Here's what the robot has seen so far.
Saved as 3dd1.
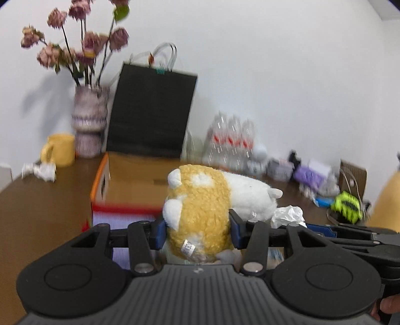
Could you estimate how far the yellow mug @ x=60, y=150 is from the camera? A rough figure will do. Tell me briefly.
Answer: Its depth is about 17 inches.
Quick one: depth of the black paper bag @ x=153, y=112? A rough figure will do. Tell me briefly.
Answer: Around 22 inches.
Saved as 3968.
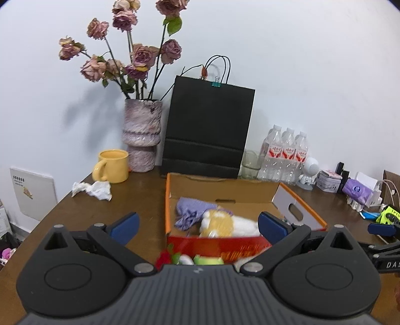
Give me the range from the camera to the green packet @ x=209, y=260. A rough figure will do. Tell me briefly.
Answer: The camera is 11 inches from the green packet @ x=209, y=260.
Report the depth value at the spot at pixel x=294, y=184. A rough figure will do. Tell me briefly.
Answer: 29 inches or so.
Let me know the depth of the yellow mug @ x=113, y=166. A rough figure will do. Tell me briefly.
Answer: 19 inches, roughly.
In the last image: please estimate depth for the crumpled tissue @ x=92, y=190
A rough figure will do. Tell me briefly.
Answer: Around 17 inches.
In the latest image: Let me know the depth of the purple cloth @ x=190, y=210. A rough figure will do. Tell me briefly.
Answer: About 15 inches from the camera.
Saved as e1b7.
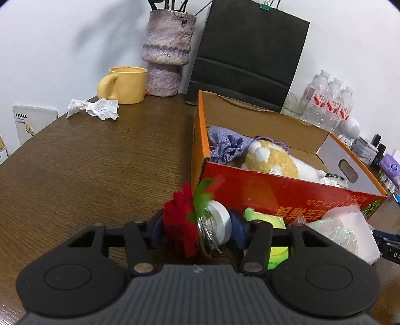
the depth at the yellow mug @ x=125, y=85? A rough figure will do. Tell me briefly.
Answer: Somewhere near 14 inches.
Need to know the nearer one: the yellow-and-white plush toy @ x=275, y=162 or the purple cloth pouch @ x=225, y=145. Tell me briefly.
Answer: the yellow-and-white plush toy
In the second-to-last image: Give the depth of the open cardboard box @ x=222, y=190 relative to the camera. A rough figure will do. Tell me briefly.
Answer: Maybe 20 inches.
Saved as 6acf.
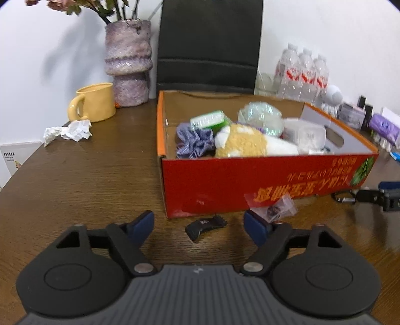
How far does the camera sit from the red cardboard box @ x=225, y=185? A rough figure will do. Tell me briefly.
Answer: It's 6 inches away.
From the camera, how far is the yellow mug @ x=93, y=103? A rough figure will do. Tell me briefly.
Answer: 14 inches from the camera.
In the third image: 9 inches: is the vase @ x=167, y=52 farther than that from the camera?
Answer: yes
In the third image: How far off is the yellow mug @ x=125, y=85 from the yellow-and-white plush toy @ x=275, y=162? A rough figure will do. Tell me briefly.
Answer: Around 14 inches, point to point.
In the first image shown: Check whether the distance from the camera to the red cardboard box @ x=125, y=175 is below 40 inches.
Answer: yes
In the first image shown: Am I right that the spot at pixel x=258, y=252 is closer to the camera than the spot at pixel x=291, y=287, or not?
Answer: no
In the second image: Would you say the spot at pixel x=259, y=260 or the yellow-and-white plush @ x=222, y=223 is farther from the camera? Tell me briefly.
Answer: Probably the yellow-and-white plush @ x=222, y=223.
